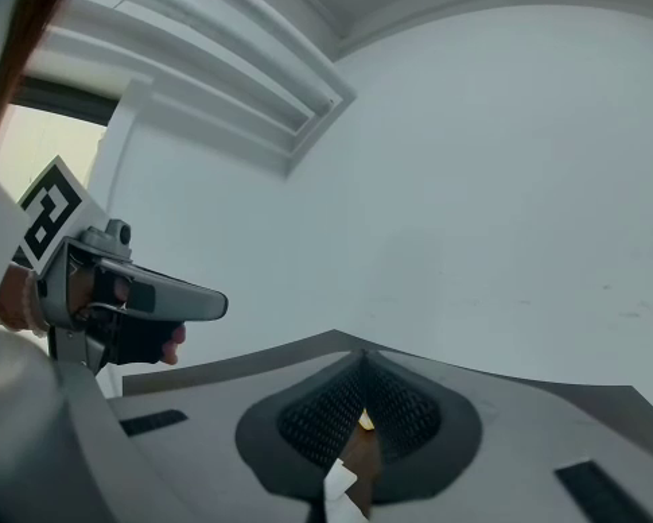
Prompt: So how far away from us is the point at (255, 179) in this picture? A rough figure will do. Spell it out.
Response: one hundred twenty-four centimetres

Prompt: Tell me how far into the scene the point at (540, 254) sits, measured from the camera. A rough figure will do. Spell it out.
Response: forty-four centimetres

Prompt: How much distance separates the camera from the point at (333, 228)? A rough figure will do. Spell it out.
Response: one hundred five centimetres

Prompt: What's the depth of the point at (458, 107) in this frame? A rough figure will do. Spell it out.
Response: sixty-two centimetres

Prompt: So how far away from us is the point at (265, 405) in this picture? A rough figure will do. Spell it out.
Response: six centimetres

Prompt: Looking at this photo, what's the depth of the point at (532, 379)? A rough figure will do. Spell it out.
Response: forty-one centimetres

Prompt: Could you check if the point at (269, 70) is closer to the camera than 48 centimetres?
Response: nope

